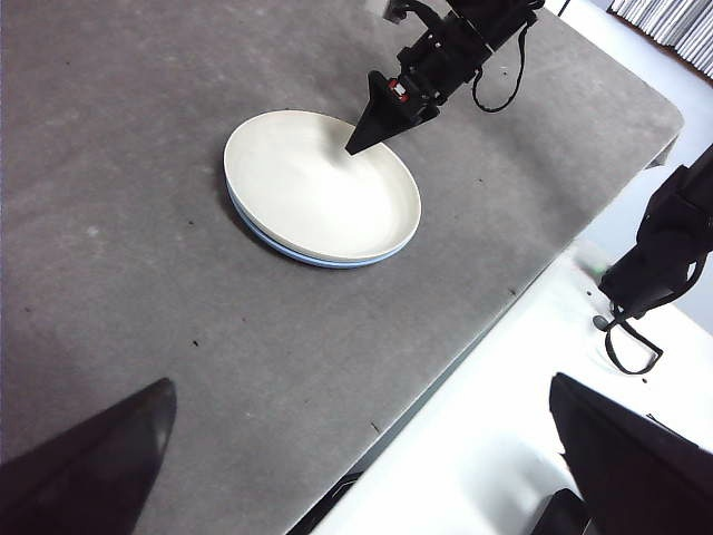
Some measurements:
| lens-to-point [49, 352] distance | 14.6 inches |
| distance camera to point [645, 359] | 20.7 inches |
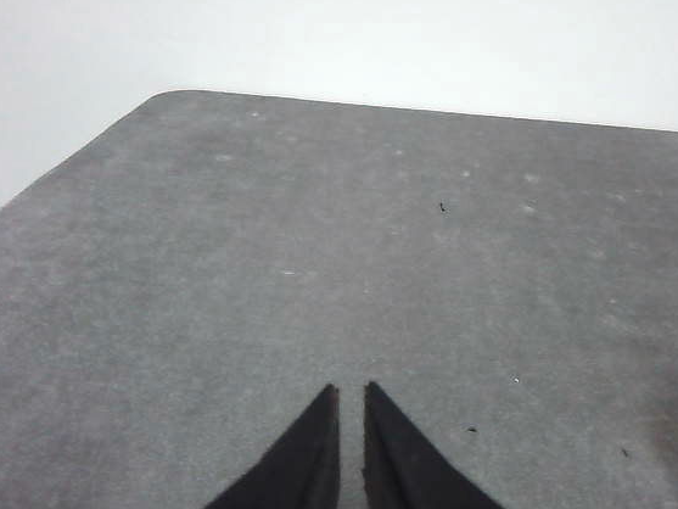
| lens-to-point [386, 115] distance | 27.4 inches |
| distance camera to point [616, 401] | 11.5 inches |
